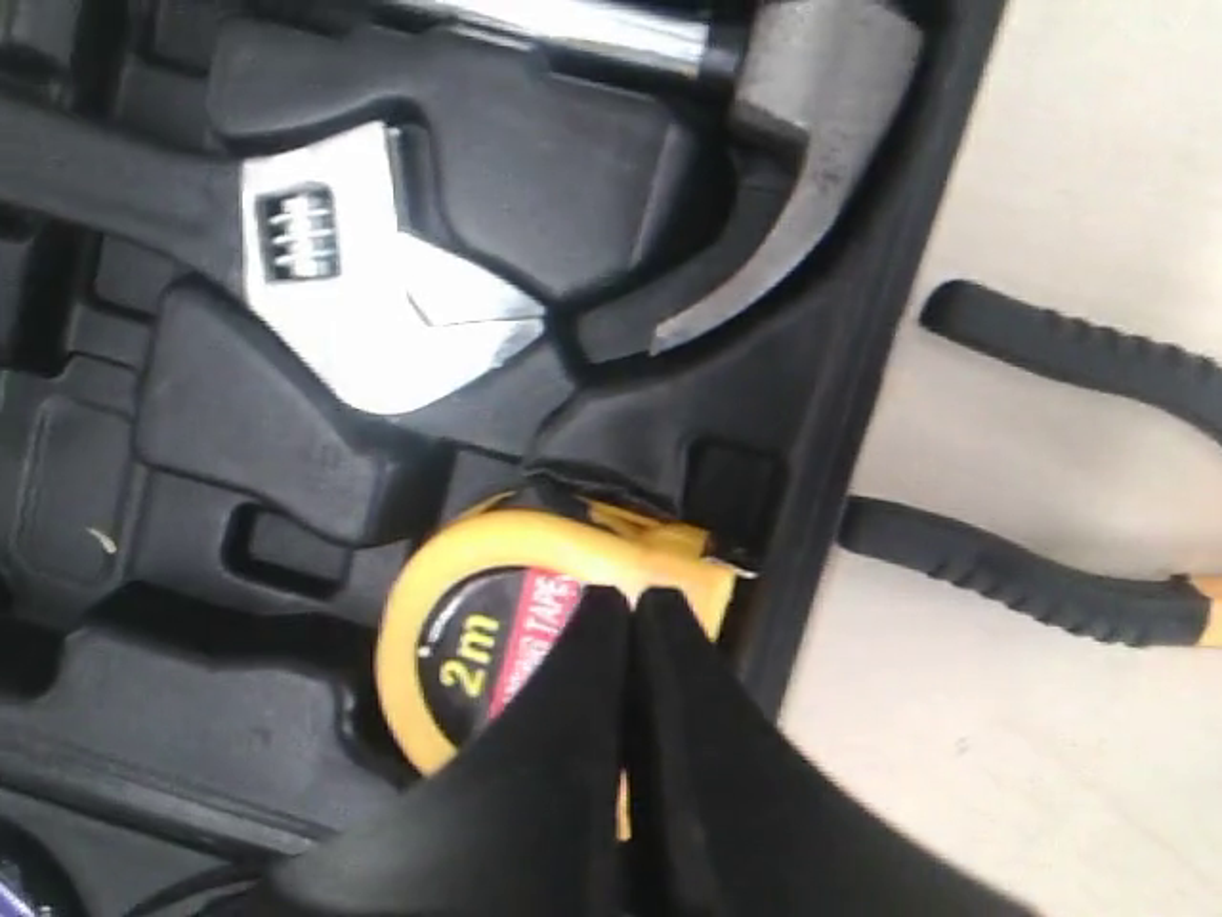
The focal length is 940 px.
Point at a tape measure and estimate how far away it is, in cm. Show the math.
Pixel: (485, 597)
Opposite edges: (376, 677), (689, 527)
Size in pixels = sqrt((689 - 376)^2 + (677 - 527)^2) = 347 px
Real size ≈ 6.2 cm
Distance = focal length * real size / size in pixels = 940 * 6.2 / 347 = 16.8 cm
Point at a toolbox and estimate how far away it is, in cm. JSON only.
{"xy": [231, 467], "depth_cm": 17.0}
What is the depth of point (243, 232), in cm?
16.7
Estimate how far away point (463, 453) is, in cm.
18.2
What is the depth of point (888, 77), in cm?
15.4
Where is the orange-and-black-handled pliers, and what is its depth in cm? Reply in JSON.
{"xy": [1173, 612], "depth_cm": 16.9}
